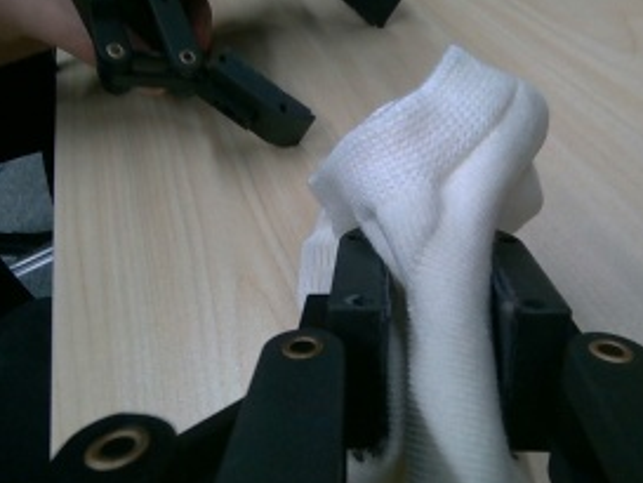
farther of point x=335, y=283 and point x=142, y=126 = point x=142, y=126
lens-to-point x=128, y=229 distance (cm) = 21.5
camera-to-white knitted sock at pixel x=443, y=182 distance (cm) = 9.0
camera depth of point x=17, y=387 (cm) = 27.9
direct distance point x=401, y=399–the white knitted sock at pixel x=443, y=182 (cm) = 3.8
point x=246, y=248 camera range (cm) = 18.8
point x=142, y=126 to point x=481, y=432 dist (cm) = 22.9
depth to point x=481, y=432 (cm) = 7.4
